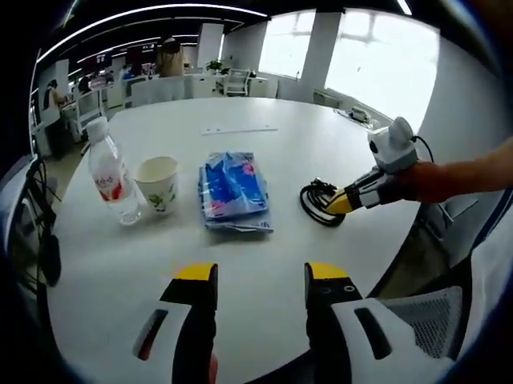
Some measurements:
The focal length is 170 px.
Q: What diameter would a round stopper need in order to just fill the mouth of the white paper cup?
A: roughly 2.4 in
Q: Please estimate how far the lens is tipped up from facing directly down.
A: roughly 49°
